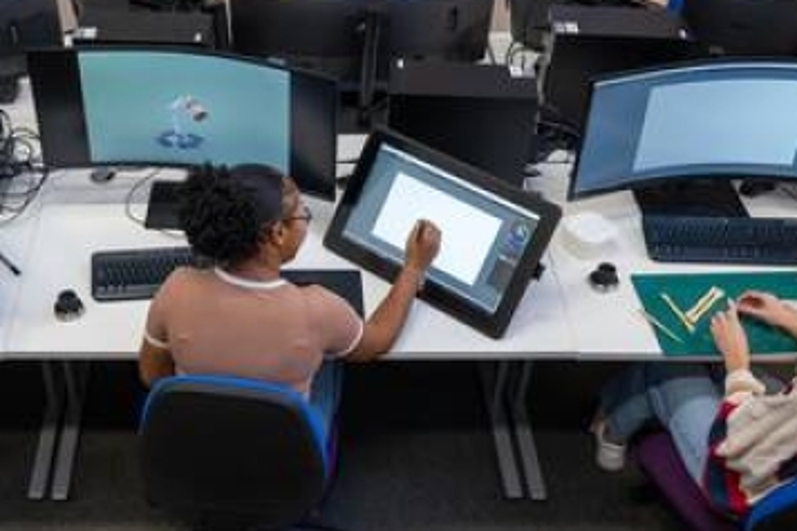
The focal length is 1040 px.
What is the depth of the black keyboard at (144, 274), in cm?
214.1
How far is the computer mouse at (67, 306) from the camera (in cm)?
204.3
